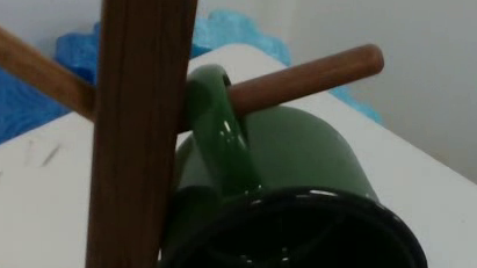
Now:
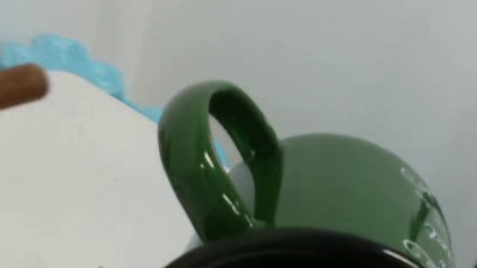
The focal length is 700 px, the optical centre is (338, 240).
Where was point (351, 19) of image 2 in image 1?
out of view
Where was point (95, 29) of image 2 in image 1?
[256, 2]
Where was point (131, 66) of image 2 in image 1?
[283, 37]
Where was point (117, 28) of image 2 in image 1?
[275, 0]
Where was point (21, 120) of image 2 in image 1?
hidden
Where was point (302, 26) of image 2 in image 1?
out of view
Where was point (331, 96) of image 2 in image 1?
out of view
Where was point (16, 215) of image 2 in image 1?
hidden
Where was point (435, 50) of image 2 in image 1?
out of view
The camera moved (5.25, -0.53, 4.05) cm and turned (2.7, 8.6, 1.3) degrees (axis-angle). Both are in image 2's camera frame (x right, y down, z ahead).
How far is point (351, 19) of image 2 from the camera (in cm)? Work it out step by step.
In image 1: out of view, so can't triangulate
Depth by eye ≈ 97.0 cm
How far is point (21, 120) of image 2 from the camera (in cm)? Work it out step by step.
In image 1: hidden, so can't triangulate
Depth by eye ≈ 60.8 cm
